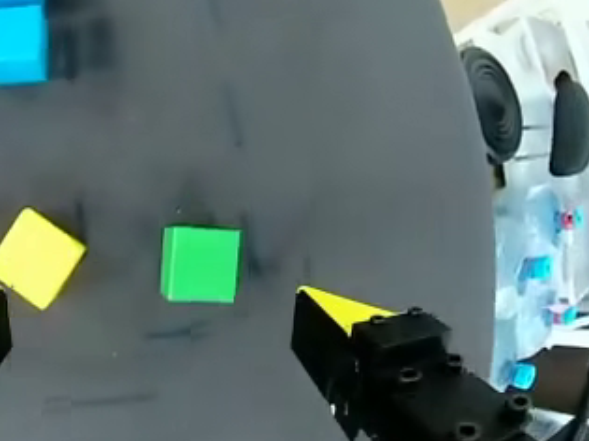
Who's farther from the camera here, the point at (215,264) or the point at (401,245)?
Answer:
The point at (401,245)
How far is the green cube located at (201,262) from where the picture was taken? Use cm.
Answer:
16.4 cm
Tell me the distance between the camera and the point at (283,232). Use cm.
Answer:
21.5 cm
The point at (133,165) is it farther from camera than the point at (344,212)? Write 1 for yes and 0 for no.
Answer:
0
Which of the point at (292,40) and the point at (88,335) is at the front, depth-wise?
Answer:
The point at (88,335)
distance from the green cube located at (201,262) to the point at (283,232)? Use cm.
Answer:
6.2 cm
